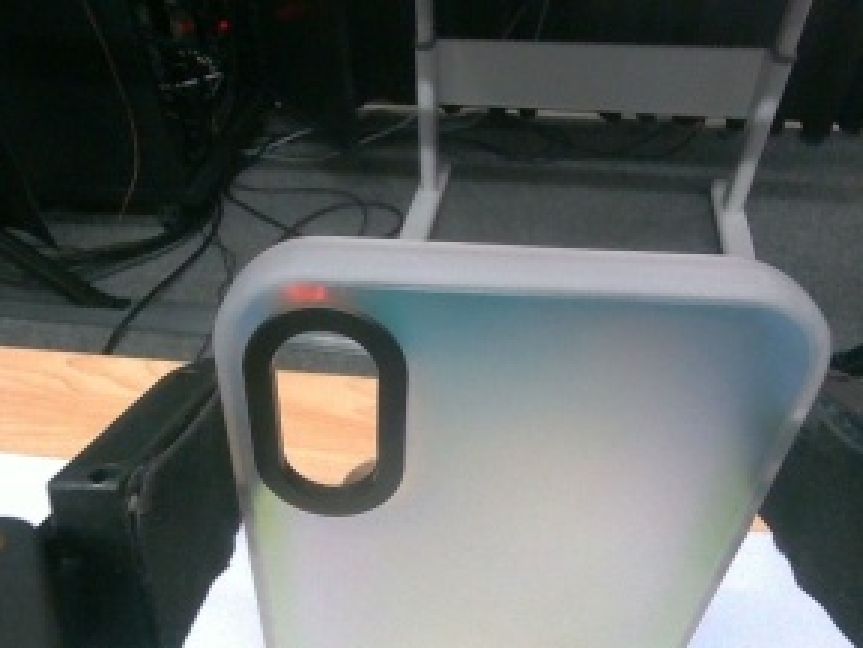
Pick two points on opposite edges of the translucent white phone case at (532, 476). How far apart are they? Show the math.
Real span ≈ 6.6 cm
Edge pixels: (237, 476), (774, 476)
Span in pixels = 774 − 237 = 537 px
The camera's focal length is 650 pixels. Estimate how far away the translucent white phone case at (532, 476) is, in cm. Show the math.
Depth = focal length × real span / span in pixels = 650 × 6.6 / 537 = 8.0 cm
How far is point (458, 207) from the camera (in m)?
1.678
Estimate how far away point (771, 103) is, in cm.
136.7
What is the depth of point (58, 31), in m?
1.176
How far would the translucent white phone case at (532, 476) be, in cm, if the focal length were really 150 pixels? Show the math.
Depth = focal length × real span / span in pixels = 150 × 6.6 / 537 = 1.8 cm
